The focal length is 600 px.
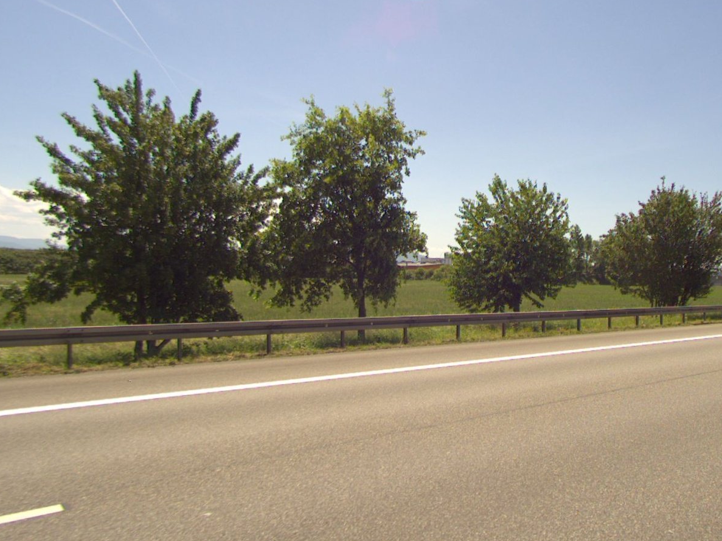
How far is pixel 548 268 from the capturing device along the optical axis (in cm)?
2593

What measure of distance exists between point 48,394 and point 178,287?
7.72 meters

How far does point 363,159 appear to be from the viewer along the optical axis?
62.8ft

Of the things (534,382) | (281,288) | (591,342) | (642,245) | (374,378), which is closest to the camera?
(534,382)

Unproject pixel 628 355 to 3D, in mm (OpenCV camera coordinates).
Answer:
(5692, 1756, 12325)

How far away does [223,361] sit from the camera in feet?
39.4

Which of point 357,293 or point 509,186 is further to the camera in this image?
point 509,186

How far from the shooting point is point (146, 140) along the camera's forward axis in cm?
1491

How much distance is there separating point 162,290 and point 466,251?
13737mm

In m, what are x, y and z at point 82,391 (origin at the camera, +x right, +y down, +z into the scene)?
(-3.84, 1.63, 8.80)

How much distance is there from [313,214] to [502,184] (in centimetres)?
1063

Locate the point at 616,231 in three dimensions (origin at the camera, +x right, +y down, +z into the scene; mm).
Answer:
(15566, -2277, 35427)

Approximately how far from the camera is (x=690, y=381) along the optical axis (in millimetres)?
8896

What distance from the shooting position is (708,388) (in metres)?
8.29

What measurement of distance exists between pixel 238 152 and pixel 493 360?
10.5 metres

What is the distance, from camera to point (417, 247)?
73.5 ft

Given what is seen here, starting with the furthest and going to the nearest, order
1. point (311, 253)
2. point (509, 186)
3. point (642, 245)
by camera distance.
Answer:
1. point (642, 245)
2. point (509, 186)
3. point (311, 253)

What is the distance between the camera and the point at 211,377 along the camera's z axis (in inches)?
393

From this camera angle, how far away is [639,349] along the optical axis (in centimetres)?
1374

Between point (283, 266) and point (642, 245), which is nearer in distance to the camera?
point (283, 266)

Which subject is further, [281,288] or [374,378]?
[281,288]

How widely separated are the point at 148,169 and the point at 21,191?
2.82 m

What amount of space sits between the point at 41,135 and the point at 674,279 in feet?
97.2
